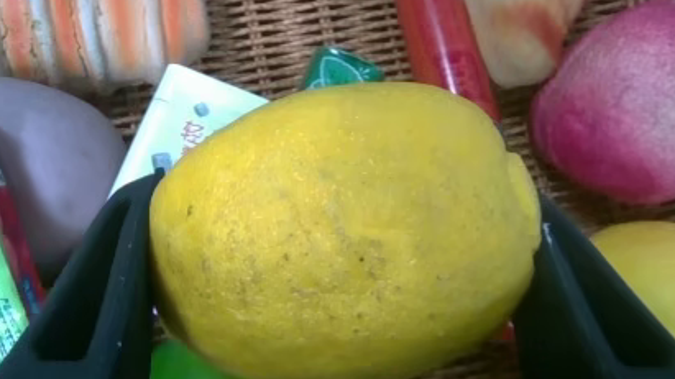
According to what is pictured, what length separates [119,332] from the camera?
7.8cm

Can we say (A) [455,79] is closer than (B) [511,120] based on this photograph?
Yes

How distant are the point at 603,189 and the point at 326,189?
0.509ft

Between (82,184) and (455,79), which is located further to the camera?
(455,79)

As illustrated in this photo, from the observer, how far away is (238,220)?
0.09 metres

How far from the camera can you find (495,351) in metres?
0.22

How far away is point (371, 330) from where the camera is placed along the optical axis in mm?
83

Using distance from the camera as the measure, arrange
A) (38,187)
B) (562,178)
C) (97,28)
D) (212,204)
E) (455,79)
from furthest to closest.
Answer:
(562,178), (455,79), (97,28), (38,187), (212,204)

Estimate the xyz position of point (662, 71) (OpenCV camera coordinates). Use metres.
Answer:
(0.104, -0.038, 0.182)

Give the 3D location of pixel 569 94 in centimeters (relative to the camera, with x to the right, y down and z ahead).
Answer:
(8.1, -3.3, 19.7)

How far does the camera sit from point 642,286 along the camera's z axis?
17.5 cm

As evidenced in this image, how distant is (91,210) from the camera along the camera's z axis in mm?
163

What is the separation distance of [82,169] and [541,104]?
167 millimetres

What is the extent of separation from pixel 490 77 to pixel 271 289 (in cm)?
16.3

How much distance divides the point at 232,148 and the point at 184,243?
18 millimetres

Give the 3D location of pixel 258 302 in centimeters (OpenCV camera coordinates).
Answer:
(-1.3, 1.8, 8.3)

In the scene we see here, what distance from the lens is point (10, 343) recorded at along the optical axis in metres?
0.13

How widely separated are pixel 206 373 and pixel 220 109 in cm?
8.5

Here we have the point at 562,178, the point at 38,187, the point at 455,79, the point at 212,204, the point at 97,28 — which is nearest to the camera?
the point at 212,204

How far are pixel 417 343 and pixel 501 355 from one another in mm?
151

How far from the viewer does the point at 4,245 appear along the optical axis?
0.444ft

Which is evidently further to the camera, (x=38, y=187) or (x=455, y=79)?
(x=455, y=79)

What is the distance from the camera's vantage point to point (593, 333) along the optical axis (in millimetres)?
85
